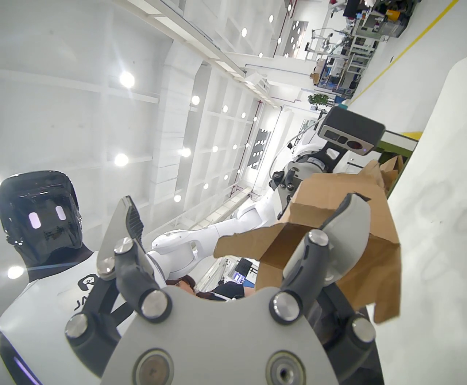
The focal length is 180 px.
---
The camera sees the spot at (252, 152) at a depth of 20.3 ft.
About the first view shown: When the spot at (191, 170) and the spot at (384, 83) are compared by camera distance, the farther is the spot at (191, 170).
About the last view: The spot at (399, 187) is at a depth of 1.4 ft.
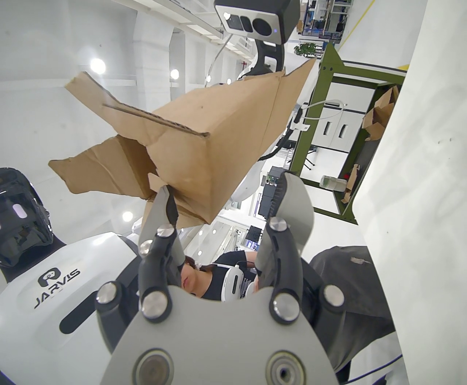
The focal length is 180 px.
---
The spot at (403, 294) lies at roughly 0.7 ft from the camera.
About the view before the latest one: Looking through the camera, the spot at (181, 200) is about 16.7 ft away.
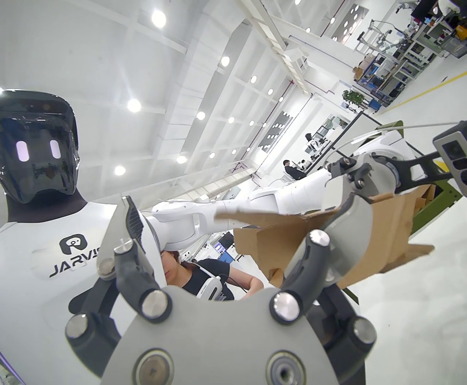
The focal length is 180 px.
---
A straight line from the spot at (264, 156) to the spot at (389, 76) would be 12.2 ft long.
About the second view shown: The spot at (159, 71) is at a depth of 12.0 ft.
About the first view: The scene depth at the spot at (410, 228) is 1.1 ft.
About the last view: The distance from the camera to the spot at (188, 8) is 9.9 ft.
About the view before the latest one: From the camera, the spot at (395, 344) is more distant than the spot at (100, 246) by 1.2 ft.
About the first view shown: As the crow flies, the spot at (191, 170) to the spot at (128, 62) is 8.9 ft.
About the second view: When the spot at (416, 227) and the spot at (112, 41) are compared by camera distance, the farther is the spot at (112, 41).
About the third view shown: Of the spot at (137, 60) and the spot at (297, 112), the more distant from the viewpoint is the spot at (297, 112).
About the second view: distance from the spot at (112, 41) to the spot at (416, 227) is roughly 14.7 ft
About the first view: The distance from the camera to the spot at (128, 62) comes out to 10.2 ft.
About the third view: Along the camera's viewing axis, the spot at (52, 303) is 0.6 ft out.
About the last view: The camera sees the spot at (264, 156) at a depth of 19.7 ft.
